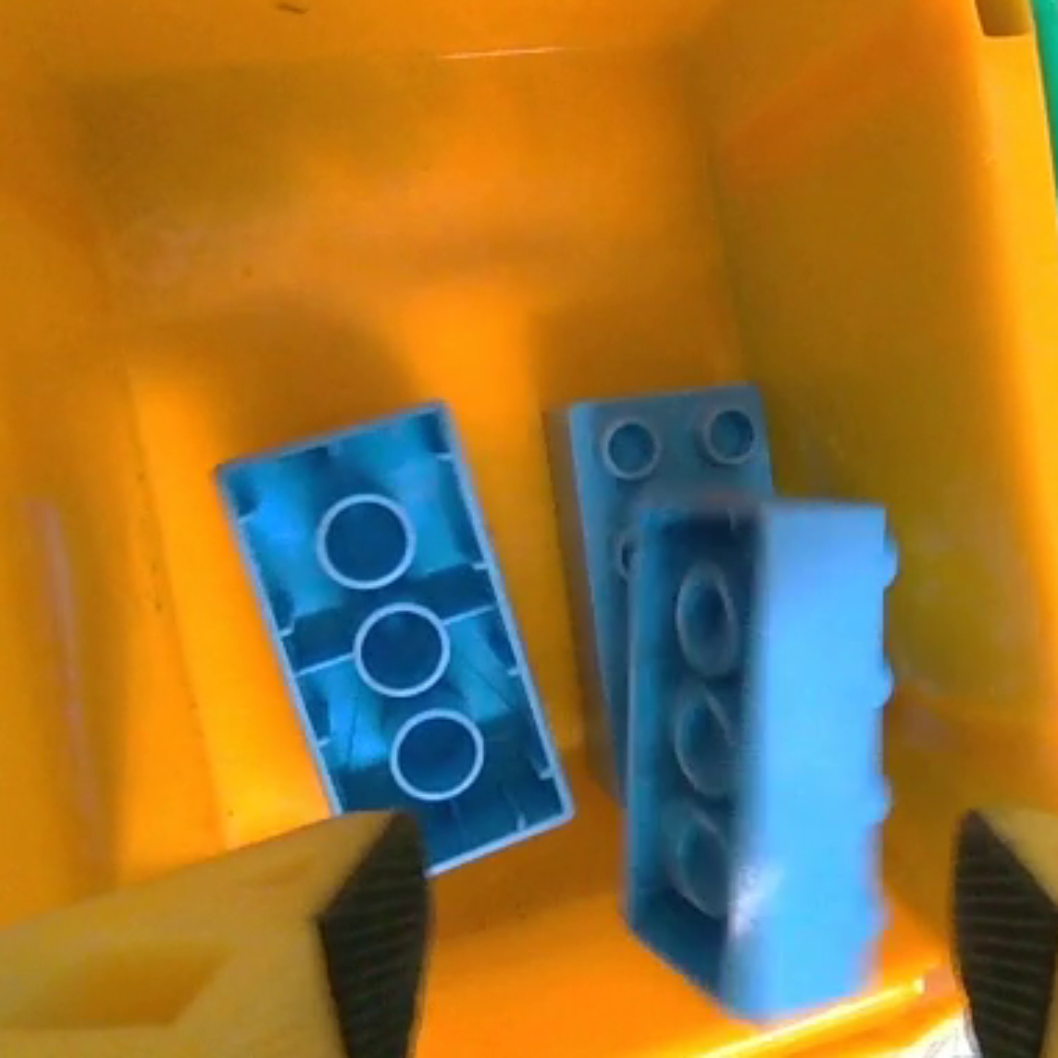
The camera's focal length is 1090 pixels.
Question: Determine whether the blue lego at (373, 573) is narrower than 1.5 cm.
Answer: no

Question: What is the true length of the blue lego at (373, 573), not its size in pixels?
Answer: Around 6.2 cm long.

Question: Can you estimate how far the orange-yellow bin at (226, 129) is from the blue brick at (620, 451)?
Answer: roughly 7.8 cm

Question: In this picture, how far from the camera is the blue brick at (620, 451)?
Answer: Somewhere near 16.5 cm.

